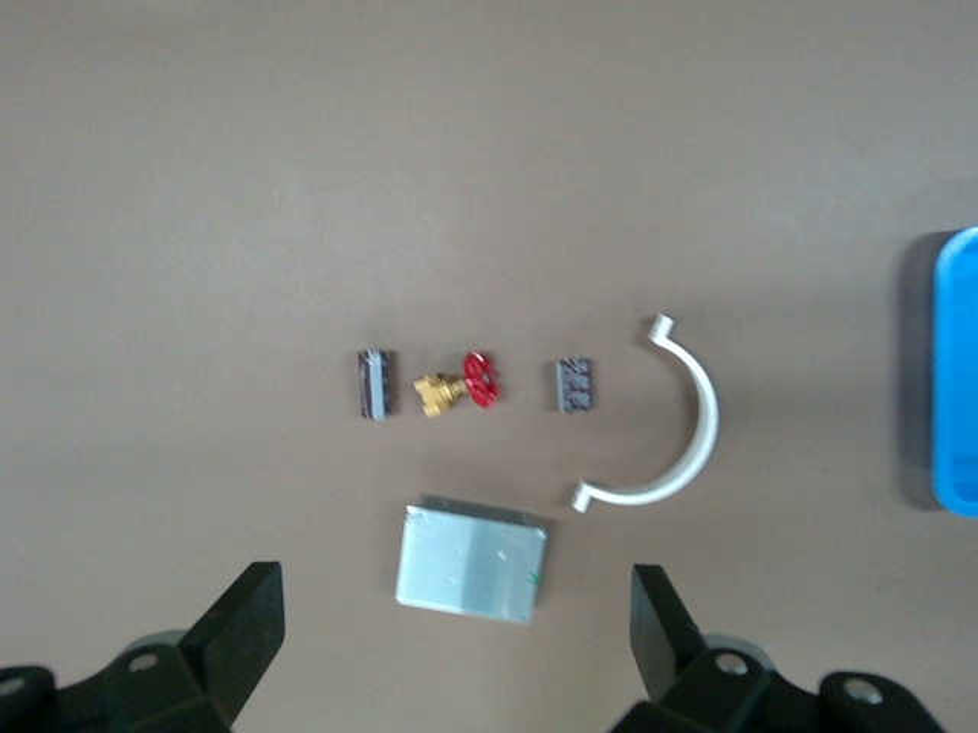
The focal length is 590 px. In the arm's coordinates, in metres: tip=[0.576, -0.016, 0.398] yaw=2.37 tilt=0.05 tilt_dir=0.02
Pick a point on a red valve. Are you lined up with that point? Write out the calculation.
Red valve: at (477, 365)
Where the gripper would land: (499, 384)
Offset right in the image ≈ -0.019 m
Offset up in the image ≈ 0.021 m
Image right, in the arm's axes = (cos(yaw), sin(yaw)) = (cos(2.37), sin(2.37)) = (-0.717, 0.697)
Image up, in the arm's axes = (-sin(yaw), cos(yaw)) = (-0.697, -0.717)
Move = offset right × image right + offset up × image up = -0.019 × (-0.717, 0.697) + 0.021 × (-0.697, -0.717) = (-0.001, -0.028) m
New position = tip + move = (0.576, -0.016) + (-0.001, -0.028) = (0.575, -0.044) m
Distance to move = √((-0.001)² + (-0.028)²) = 0.028 m
Lined up (within 0.02 m)? 0.028 ≥ 0.02, so no
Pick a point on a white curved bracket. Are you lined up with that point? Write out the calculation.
White curved bracket: at (694, 458)
Where the gripper would land: (499, 384)
Offset right in the image ≈ 0.180 m
Offset up in the image ≈ -0.069 m
Image right, in the arm's axes = (cos(yaw), sin(yaw)) = (cos(2.37), sin(2.37)) = (-0.717, 0.697)
Image up, in the arm's axes = (-sin(yaw), cos(yaw)) = (-0.697, -0.717)
Move = offset right × image right + offset up × image up = 0.180 × (-0.717, 0.697) + (-0.069) × (-0.697, -0.717) = (-0.081, 0.175) m
New position = tip + move = (0.576, -0.016) + (-0.081, 0.175) = (0.495, 0.159) m
Distance to move = √((-0.081)² + 0.175²) = 0.193 m
Lined up (within 0.02 m)? 0.193 ≥ 0.02, so no
